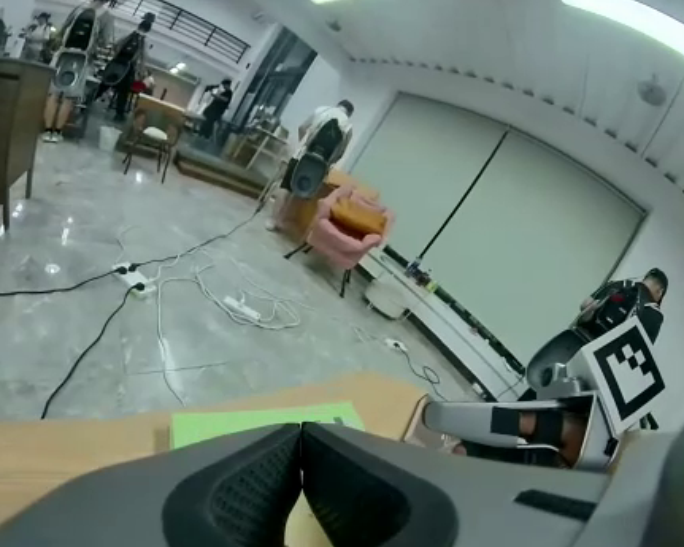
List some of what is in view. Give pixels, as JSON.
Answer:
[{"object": "green book", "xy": [245, 425]}]

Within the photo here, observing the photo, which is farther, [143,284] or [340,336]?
[340,336]

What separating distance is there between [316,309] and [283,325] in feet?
1.432

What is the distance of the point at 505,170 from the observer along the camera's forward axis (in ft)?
8.904

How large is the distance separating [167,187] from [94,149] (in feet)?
4.146

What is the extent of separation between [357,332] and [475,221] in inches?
84.86

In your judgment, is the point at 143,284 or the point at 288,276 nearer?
the point at 143,284

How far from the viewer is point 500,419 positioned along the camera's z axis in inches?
5.94

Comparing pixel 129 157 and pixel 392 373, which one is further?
pixel 129 157

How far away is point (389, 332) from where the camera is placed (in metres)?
2.184

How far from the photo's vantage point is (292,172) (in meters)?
2.397

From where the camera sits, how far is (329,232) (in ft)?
6.857

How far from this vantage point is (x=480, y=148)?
290.7 centimetres

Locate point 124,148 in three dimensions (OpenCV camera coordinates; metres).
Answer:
(-2.688, -1.758, 2.231)

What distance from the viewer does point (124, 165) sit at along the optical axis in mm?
1928

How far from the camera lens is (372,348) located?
1.717 meters

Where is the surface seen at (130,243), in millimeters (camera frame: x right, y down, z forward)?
(-1139, -205, 1029)

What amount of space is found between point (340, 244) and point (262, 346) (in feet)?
4.173
